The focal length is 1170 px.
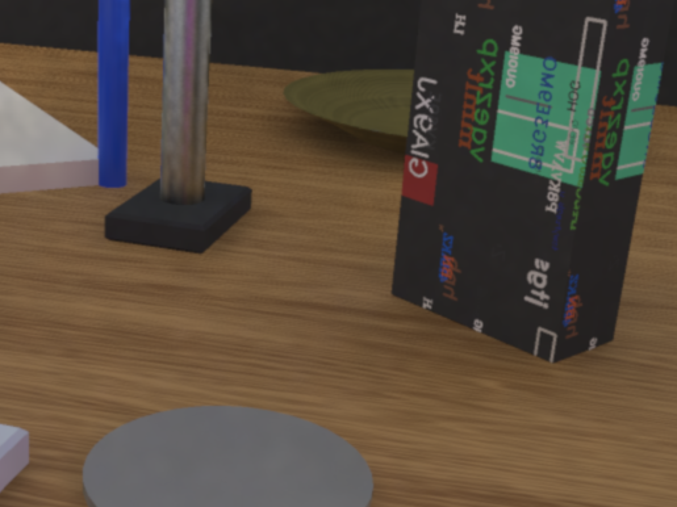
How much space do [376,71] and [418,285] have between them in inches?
17.93

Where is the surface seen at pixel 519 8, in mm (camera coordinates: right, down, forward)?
(70, -95, 461)

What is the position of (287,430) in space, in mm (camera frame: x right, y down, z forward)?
(-17, 60, 397)

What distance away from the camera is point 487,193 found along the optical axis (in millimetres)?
488

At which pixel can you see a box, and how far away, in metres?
[533, 117], 0.465 metres

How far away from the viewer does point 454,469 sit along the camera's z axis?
1.276 ft

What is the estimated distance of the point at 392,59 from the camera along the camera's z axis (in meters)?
1.101

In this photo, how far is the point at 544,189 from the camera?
0.467m

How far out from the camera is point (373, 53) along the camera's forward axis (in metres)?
1.101

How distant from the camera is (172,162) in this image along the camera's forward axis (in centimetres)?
59.0

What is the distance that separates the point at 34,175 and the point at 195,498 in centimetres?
34.7

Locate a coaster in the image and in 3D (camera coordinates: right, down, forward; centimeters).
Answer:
[228, 485], at (-3.4, 7.2, 35.9)

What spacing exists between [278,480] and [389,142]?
0.438 metres

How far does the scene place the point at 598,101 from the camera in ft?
1.459

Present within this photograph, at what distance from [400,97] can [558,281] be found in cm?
48.2

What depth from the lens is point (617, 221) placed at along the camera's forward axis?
47.9cm
